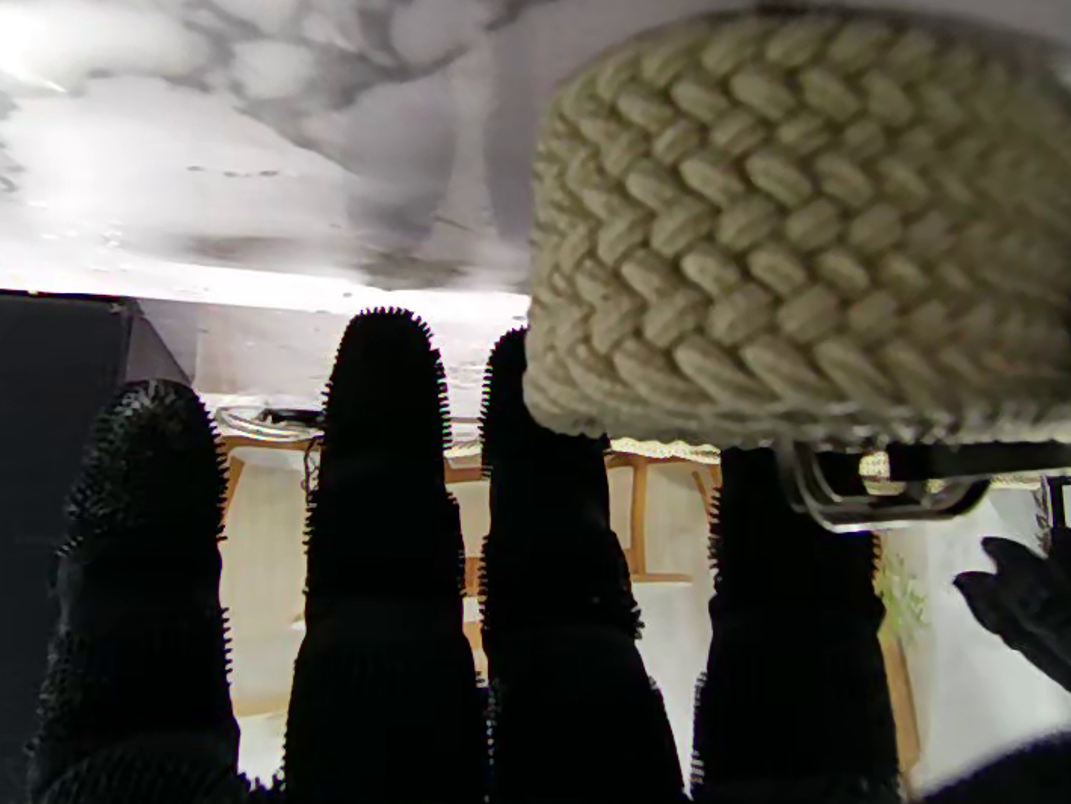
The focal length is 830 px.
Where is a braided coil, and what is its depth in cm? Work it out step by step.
Pixel: (830, 191)
Edges: (847, 443), (860, 14)
Size in the image = √((860 - 847)² + (443 - 14)²) = 429 px
Actual size ≈ 3.2 cm
Distance = focal length · actual size / size in the image = 830 · 3.2 / 429 = 6.2 cm
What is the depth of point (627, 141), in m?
0.066
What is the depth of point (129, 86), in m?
0.080
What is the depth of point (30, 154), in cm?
9.6
